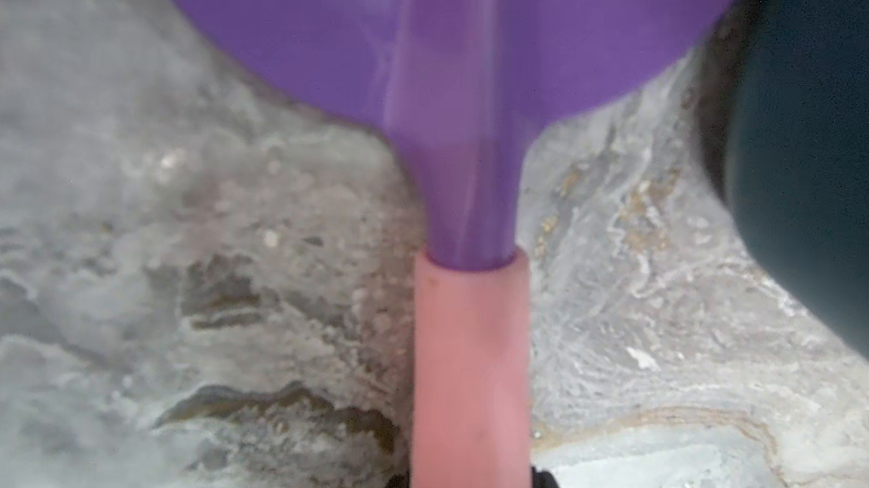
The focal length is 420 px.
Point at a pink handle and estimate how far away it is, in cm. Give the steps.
Position in the image: (469, 454)
Endpoints: (413, 433), (530, 433)
Apparent size = 530 − 413 = 117 px
Actual size ≈ 1.9 cm
Distance from the camera = focal length × actual size / apparent size = 420 × 1.9 / 117 = 6.8 cm
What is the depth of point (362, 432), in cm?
8.4
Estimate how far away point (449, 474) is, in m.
0.07
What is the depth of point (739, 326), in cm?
10.3
